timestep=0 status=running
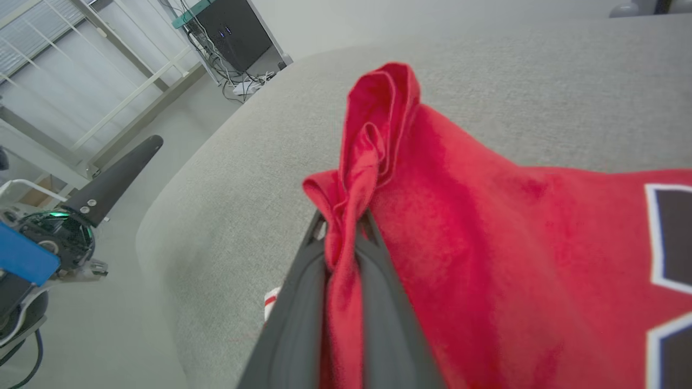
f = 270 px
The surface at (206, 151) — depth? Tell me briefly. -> It's 43.0 cm away.
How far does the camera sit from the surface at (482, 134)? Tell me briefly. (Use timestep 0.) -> Depth: 20.0 cm.
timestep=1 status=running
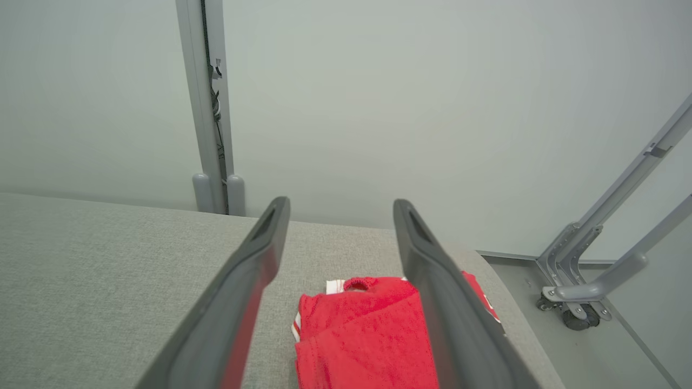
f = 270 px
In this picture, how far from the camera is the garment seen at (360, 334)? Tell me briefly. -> 20.8 cm or so.
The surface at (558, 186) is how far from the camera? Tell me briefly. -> I'd say 70.4 cm.
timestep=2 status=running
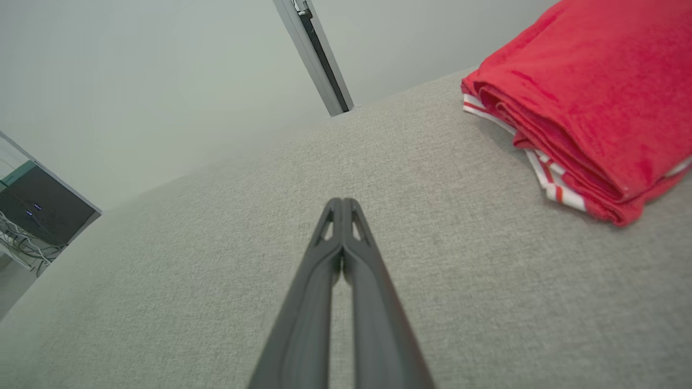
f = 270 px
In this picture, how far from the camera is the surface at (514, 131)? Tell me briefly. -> The surface at (514, 131) sits about 20.4 cm away.
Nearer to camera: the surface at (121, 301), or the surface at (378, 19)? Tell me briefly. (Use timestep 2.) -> The surface at (121, 301), by the look of it.
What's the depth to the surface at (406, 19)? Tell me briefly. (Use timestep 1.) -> 46.3 cm, roughly.
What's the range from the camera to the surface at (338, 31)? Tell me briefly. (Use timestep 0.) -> The camera is 78.8 cm from the surface at (338, 31).
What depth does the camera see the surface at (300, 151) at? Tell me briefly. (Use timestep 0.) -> I'd estimate 29.6 cm.
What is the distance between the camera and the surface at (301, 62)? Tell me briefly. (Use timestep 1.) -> 49.7 cm, roughly.
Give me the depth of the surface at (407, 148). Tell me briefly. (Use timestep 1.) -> I'd estimate 61.7 cm.
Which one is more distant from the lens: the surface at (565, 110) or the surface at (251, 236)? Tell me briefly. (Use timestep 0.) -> The surface at (251, 236) is the farther one.
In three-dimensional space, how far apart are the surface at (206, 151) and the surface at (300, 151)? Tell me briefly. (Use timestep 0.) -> They're about 22.3 cm apart.
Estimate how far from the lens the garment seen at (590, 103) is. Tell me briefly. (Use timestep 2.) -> Estimated at 14.9 cm.
